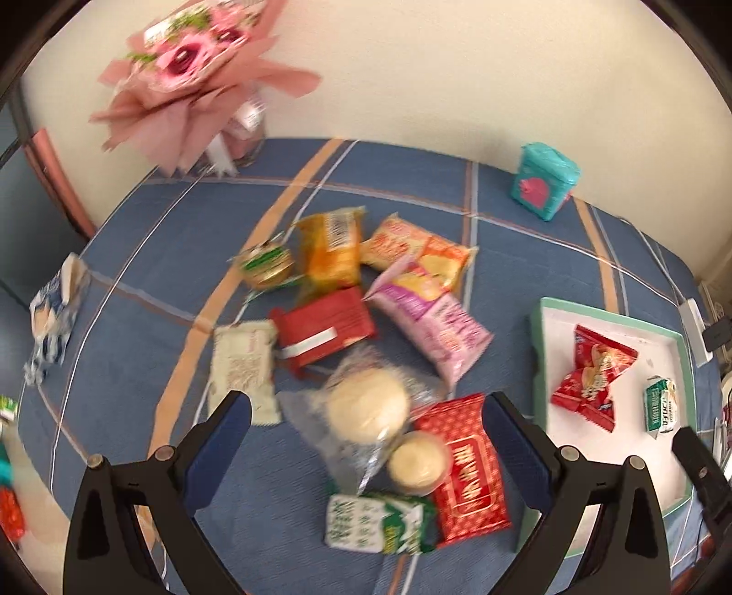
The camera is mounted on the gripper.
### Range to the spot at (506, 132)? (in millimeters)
About 334 millimeters.

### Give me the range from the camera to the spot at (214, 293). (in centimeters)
About 29.5 centimeters.

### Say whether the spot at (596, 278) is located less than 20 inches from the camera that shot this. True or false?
True.

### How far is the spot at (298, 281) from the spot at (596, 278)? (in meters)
About 0.388 meters.

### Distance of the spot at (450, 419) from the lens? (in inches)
About 8.6 inches.

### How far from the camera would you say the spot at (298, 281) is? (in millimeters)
About 287 millimeters.

